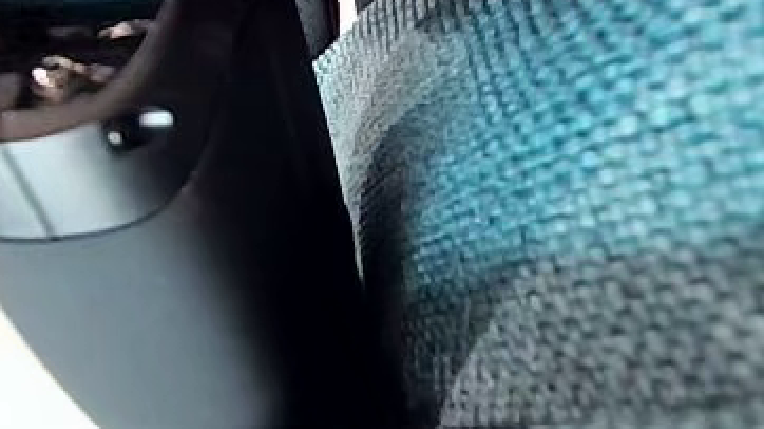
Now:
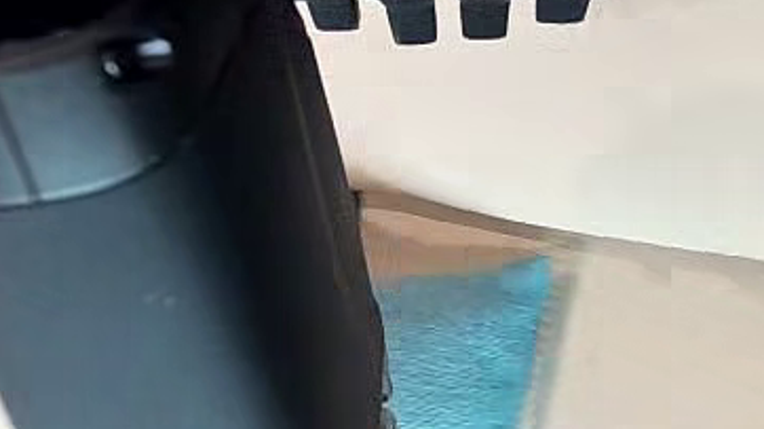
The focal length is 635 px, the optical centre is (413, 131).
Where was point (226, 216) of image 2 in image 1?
on the gripper
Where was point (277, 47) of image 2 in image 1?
on the gripper
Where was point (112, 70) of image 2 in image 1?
on the gripper
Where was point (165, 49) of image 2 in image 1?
on the gripper
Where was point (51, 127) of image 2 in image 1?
moved
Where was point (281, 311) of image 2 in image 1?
on the gripper
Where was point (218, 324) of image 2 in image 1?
on the gripper
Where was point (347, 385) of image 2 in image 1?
on the gripper
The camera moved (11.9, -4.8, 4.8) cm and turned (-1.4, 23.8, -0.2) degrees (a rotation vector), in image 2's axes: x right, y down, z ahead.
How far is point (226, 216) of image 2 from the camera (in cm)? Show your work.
Same point in image 1: it moves with the camera, so can't triangulate
Estimated depth ≈ 5.3 cm
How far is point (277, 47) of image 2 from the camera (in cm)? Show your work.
Same point in image 1: it moves with the camera, so can't triangulate
Estimated depth ≈ 6.1 cm
